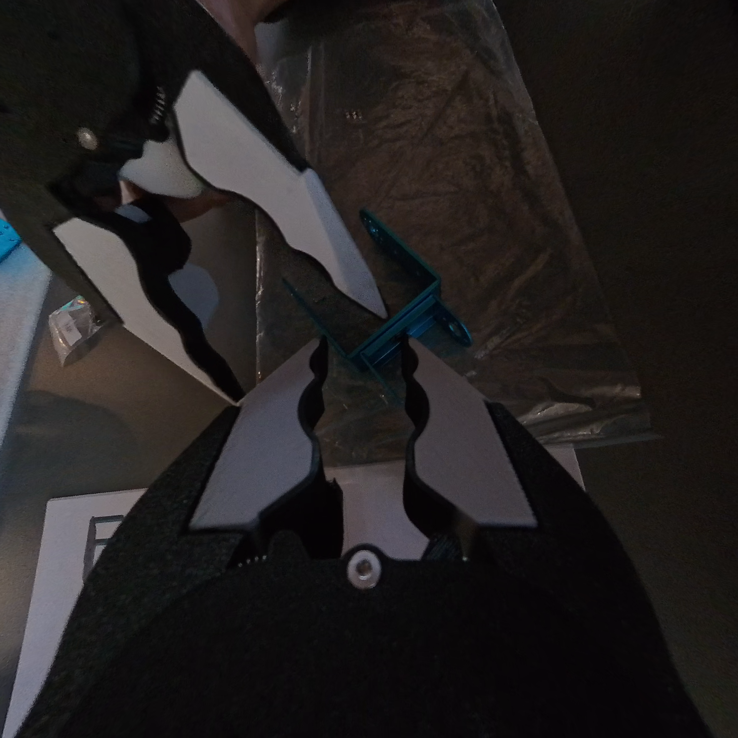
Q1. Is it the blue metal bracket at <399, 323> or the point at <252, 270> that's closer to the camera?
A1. The blue metal bracket at <399, 323>.

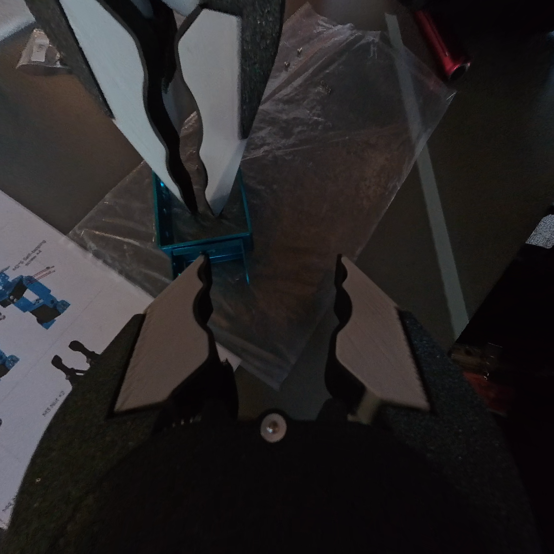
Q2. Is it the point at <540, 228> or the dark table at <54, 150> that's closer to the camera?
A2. The dark table at <54, 150>.

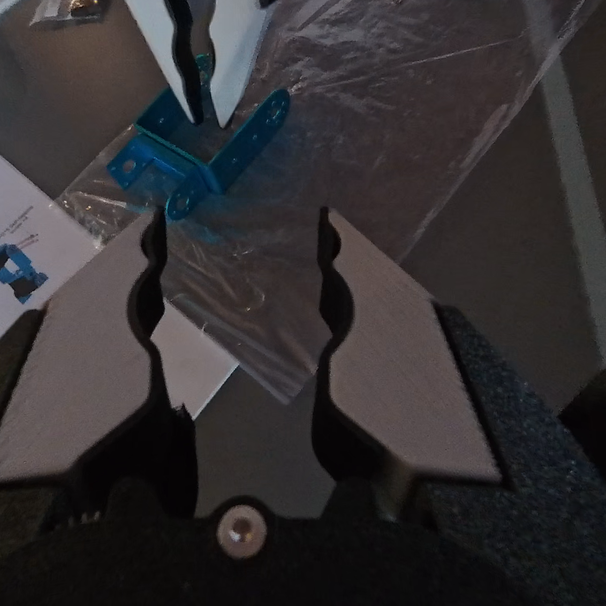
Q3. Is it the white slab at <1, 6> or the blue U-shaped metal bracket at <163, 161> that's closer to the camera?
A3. The blue U-shaped metal bracket.

